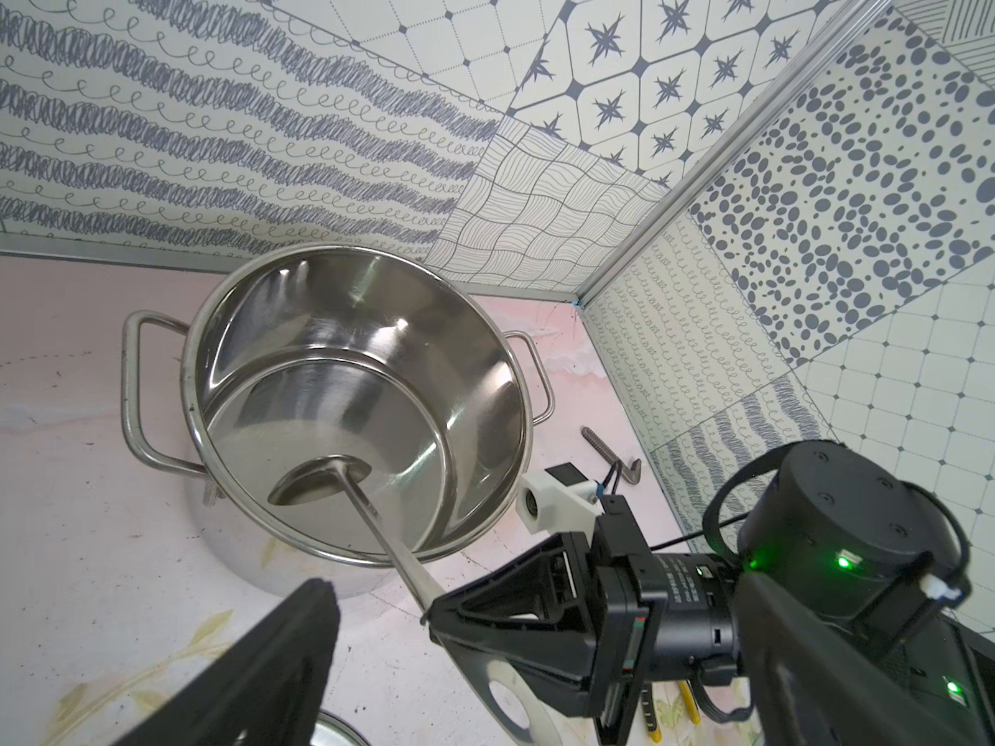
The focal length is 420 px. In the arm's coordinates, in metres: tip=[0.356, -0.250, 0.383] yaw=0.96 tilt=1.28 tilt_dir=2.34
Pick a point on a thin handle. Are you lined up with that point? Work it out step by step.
Thin handle: at (155, 459)
Spot straight below the gripper: (281, 726)
Error right in the image ≈ -0.122 m
Error up in the image ≈ 0.088 m
Image right, in the arm's axes = (cos(yaw), sin(yaw)) = (cos(0.96), sin(0.96)) = (0.574, 0.819)
Image up, in the arm's axes = (-sin(yaw), cos(yaw)) = (-0.819, 0.574)
Move = error right · image right + error up · image up = -0.122 · (0.574, 0.819) + 0.088 · (-0.819, 0.574) = (-0.142, -0.049) m
New position = tip + move = (0.356, -0.250) + (-0.142, -0.049) = (0.214, -0.299) m
Distance to move = √((-0.142)² + (-0.049)²) = 0.150 m
Lined up (within 0.02 m)? 0.150 ≥ 0.02, so no
